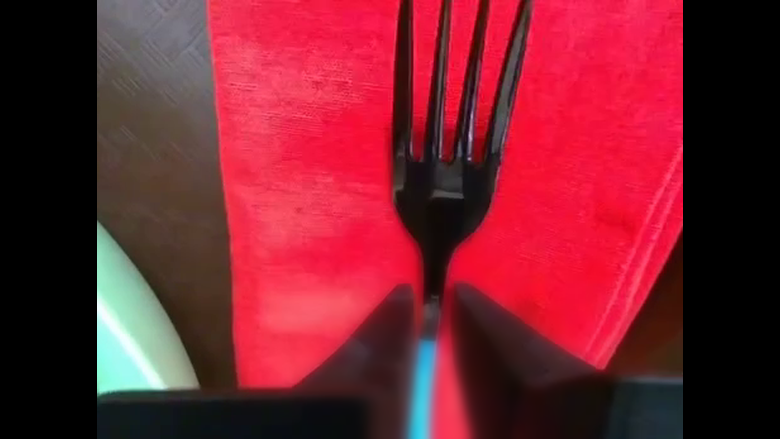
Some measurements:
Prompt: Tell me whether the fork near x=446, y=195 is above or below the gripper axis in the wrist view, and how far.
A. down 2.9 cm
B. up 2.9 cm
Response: B

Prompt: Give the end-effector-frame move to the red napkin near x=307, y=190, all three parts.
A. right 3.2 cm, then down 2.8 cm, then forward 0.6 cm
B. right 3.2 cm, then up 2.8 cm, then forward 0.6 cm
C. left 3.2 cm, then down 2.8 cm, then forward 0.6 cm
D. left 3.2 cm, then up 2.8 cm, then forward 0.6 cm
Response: D

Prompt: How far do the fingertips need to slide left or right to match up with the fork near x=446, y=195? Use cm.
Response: right 0.3 cm

